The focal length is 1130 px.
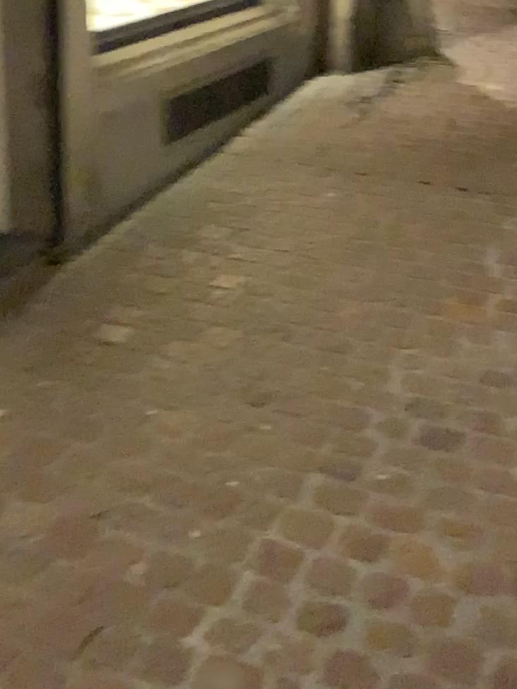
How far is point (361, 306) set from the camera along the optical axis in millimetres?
3054

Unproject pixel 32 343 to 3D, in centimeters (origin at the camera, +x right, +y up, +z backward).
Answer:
(-56, 0, -279)

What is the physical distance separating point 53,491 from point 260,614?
1.70 ft

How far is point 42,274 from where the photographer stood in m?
3.14

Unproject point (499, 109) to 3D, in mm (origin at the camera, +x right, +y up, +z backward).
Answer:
(1014, 989, -4763)

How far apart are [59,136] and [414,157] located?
1491 mm

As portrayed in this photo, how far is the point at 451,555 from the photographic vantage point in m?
2.15

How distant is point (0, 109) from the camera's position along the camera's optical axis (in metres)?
3.19

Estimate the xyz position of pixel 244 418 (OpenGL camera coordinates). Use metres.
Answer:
(-0.03, -0.16, -2.54)

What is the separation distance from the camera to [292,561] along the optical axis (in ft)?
6.93

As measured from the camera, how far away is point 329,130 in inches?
176

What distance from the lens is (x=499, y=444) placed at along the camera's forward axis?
2.49 meters

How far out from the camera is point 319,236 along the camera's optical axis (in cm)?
348

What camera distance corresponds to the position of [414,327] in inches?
116
